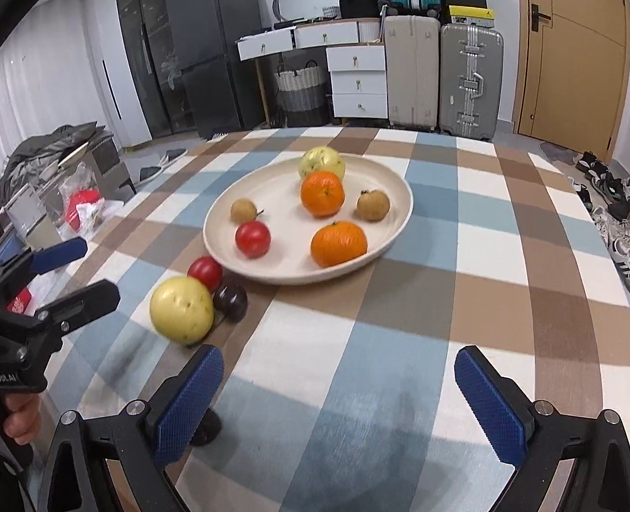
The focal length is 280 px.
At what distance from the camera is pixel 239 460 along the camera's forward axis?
13.8cm

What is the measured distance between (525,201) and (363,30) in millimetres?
1906

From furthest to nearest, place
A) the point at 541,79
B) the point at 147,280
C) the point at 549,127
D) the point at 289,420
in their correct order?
the point at 549,127, the point at 541,79, the point at 147,280, the point at 289,420

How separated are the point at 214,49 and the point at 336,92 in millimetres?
1074

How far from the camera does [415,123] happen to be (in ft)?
6.167

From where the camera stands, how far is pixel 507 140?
1848mm

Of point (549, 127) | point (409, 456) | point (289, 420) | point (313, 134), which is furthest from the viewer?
point (549, 127)

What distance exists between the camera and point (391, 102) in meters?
1.824

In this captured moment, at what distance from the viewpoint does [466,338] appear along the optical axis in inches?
6.87

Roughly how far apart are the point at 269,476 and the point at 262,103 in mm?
2648

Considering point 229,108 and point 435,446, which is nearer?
point 435,446

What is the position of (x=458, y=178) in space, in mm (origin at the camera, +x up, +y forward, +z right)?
(106, 330, 190)

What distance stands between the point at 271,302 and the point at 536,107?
9.530 feet

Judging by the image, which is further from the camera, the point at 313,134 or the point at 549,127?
the point at 549,127

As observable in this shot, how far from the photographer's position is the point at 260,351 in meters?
0.196

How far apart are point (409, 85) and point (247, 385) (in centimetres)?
214.2

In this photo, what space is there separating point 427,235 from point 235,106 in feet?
7.604

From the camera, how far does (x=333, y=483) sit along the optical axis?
0.399 ft

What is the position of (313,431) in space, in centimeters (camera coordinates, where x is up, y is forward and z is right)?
(-10.7, 14.9, -0.3)

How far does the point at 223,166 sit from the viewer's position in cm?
46.7

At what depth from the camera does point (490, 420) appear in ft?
0.222

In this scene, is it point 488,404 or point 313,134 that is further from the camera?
point 313,134

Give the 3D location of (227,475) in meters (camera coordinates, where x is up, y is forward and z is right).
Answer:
(-0.136, 0.131, -0.059)
